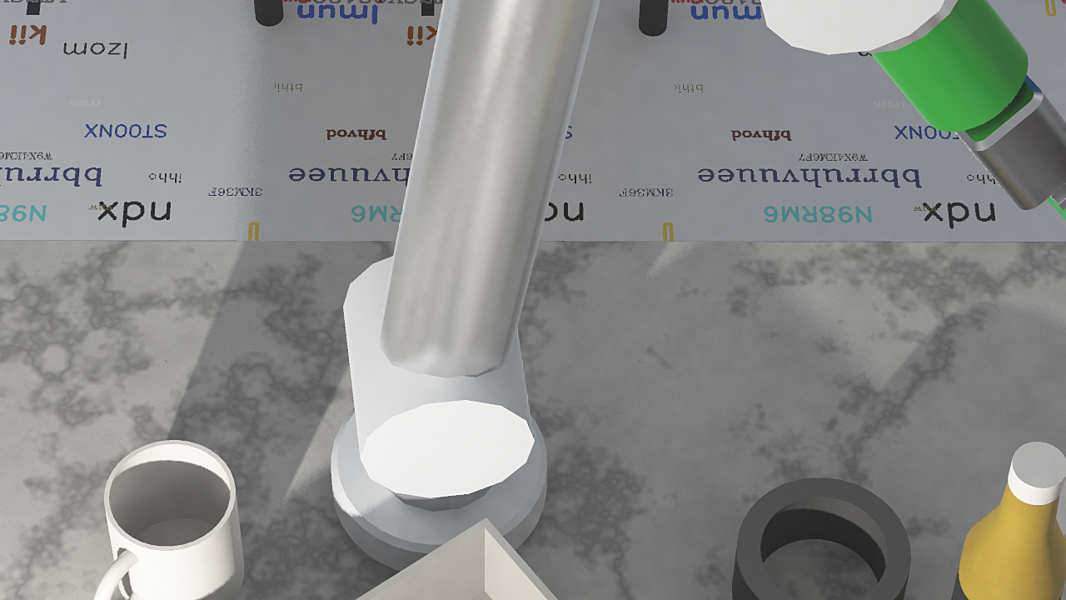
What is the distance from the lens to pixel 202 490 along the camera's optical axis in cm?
195.3

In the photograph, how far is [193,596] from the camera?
1.92 metres

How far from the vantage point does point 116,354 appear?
6.758 feet

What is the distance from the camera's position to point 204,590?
1.92m

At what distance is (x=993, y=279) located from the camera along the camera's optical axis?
2104 millimetres

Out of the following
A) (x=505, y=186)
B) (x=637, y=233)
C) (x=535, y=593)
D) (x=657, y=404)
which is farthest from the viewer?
(x=637, y=233)

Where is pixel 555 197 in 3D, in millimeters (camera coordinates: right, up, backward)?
(22, 98, -3071)

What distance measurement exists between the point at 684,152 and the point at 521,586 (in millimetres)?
1257

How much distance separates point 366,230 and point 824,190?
0.44m

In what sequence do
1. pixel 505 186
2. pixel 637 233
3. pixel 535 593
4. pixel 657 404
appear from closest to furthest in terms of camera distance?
pixel 505 186, pixel 535 593, pixel 657 404, pixel 637 233

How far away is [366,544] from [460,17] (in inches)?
17.82

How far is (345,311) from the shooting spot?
1.92 m

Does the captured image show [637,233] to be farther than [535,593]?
Yes

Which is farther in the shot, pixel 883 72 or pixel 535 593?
pixel 883 72

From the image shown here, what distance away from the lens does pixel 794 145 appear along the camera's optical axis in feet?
10.21

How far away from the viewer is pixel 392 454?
1.87 m

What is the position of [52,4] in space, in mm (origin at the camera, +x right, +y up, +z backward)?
(-477, 293, -3205)

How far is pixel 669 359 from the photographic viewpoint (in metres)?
2.06

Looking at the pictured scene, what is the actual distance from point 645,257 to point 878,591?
313 mm

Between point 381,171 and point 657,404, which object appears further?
point 381,171

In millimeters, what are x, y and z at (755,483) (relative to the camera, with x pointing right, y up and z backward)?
(139, -114, -2009)

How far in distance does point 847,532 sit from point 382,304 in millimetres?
325

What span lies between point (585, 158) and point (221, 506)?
1.20 metres
